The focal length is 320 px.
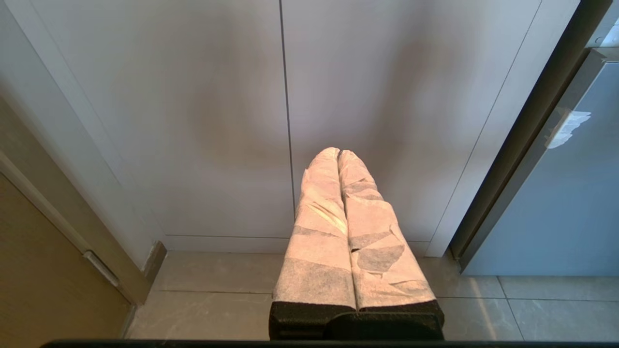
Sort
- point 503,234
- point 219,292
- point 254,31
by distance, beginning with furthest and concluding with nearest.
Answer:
point 219,292 > point 503,234 > point 254,31

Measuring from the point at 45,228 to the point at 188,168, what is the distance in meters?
0.325

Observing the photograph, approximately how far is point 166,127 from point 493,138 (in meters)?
0.786

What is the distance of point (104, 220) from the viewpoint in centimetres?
82.5

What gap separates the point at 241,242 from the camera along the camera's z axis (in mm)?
1114

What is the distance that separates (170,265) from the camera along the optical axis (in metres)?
1.122

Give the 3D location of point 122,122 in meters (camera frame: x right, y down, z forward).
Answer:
(-0.431, -0.122, 0.755)

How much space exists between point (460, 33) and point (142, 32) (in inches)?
23.55

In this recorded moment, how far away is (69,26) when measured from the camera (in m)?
0.601

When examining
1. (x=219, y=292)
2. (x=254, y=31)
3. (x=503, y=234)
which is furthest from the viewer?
(x=219, y=292)

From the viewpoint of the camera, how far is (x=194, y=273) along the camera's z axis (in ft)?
3.623

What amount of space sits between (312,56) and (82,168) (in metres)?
0.584

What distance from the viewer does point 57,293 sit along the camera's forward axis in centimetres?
70.2

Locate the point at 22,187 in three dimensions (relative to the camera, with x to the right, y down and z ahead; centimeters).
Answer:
(-53.0, 2.7, 60.6)

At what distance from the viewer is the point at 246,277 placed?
3.598 feet

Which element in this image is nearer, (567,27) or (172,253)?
(567,27)

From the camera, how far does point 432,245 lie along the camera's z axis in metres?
1.095

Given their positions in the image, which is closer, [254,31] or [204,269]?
[254,31]

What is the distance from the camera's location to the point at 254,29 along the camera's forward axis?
60.6 centimetres

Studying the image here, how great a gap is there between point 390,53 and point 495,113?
0.296 metres

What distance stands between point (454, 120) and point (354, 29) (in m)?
0.321

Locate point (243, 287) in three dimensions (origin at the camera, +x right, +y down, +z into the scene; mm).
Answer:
(-211, 380, 1071)
